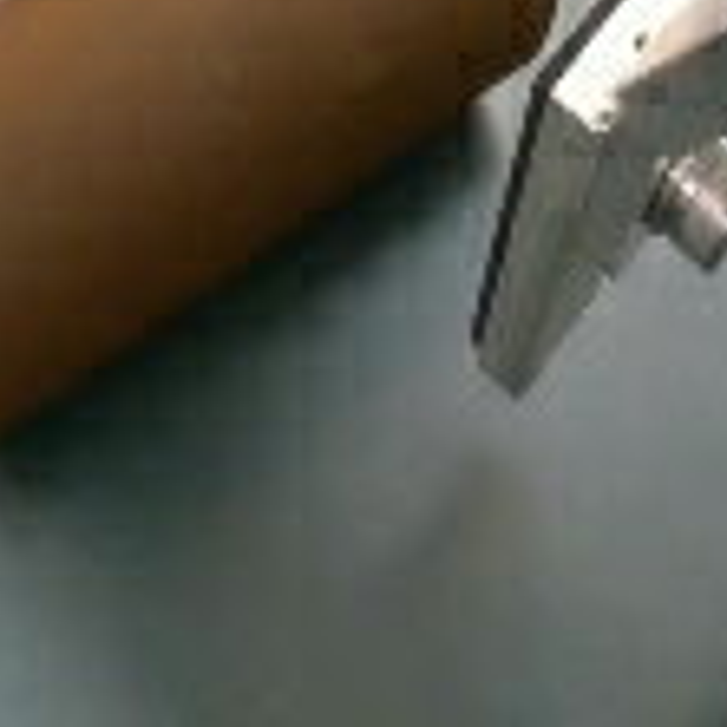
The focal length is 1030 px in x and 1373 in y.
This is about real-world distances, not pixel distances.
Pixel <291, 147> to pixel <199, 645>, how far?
2 inches.
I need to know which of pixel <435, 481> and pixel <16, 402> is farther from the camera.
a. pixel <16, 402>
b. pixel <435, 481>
b
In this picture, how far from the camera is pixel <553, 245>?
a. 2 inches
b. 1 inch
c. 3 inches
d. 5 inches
d
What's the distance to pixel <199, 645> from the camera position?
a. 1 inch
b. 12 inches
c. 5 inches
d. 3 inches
c
